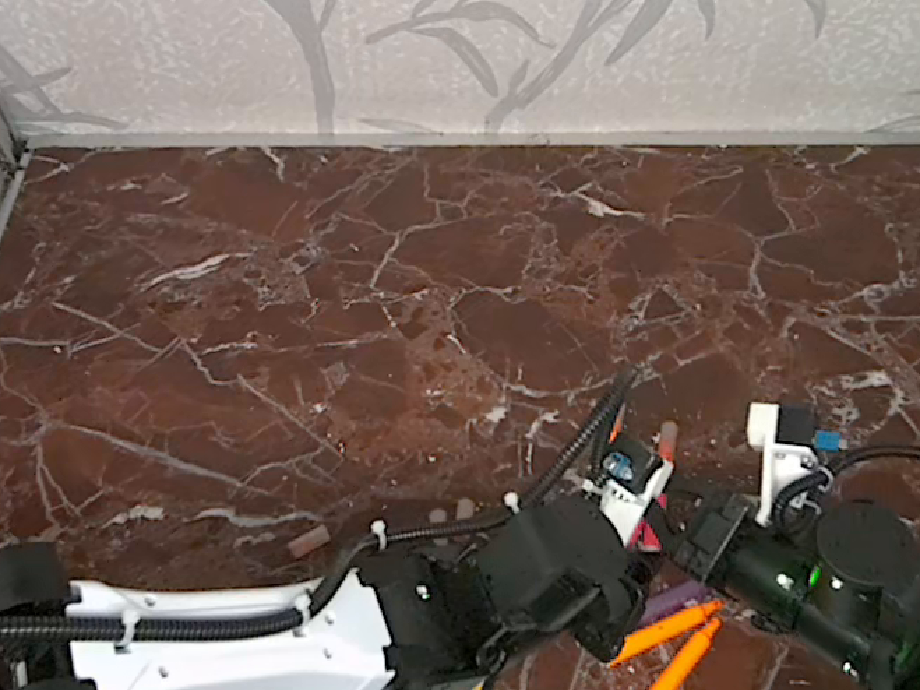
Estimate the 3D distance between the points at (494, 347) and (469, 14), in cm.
37.3
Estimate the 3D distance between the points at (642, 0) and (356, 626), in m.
0.79
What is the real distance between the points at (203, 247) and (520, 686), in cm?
57.1
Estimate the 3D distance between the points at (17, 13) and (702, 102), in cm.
79.6
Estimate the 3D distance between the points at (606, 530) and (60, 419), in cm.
60.8
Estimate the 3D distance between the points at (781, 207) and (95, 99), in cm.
81.9
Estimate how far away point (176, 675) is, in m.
0.47
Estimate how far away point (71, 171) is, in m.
1.22
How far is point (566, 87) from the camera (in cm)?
122.4
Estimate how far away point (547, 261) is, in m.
1.13
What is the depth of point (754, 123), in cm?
127.5
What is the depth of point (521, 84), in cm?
122.2
